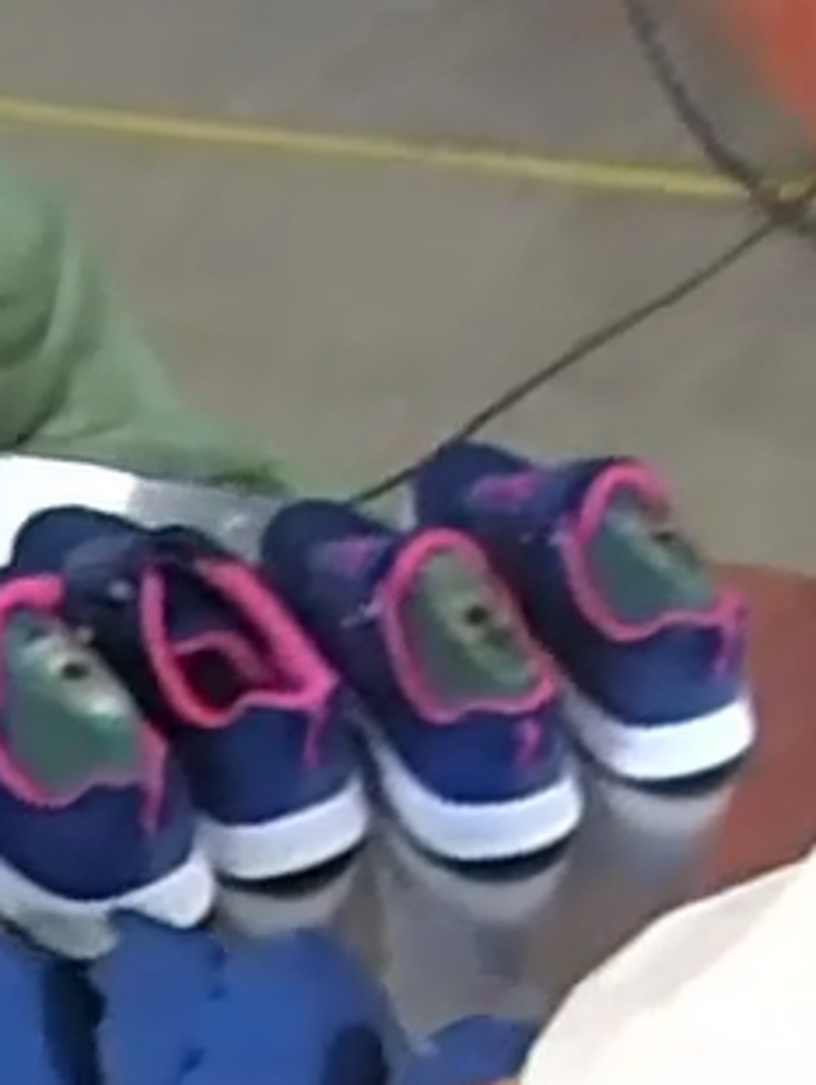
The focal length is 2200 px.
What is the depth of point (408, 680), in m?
0.869
